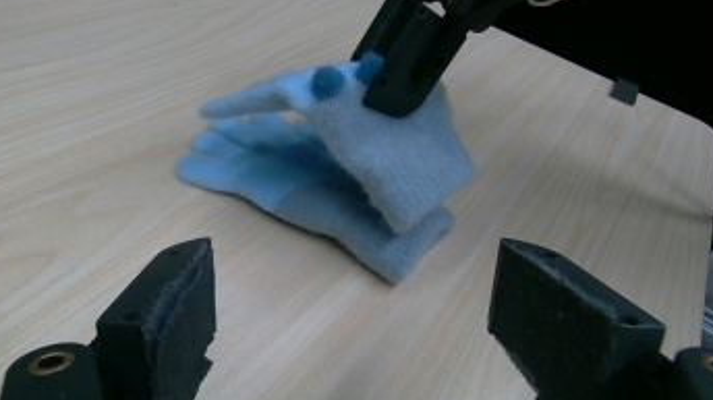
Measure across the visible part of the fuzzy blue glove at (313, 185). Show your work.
Actual span ~ 13.1 cm
Edges: (203, 131), (432, 243)
Apparent span = sqrt((432 - 203)**2 + (243 - 131)**2) = 255 px
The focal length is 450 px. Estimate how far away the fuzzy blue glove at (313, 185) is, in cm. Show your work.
Depth = focal length * actual span / apparent span = 450 * 13.1 / 255 = 23.1 cm
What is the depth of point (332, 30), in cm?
36.9
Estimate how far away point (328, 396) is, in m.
0.159
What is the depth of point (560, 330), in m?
0.079
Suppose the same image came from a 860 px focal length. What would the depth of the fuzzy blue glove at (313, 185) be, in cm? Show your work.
Depth = focal length * actual span / apparent span = 860 * 13.1 / 255 = 44.2 cm
